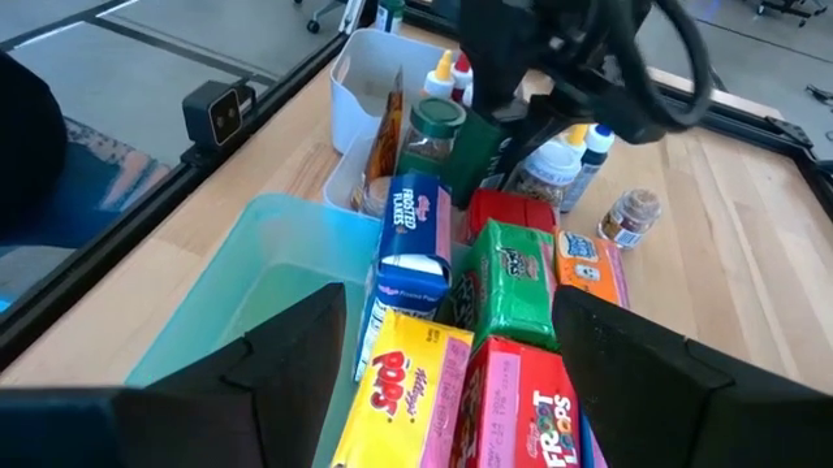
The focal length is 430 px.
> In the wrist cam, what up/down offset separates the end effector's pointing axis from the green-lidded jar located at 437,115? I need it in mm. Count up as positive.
24
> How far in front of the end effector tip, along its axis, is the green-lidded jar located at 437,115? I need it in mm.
248
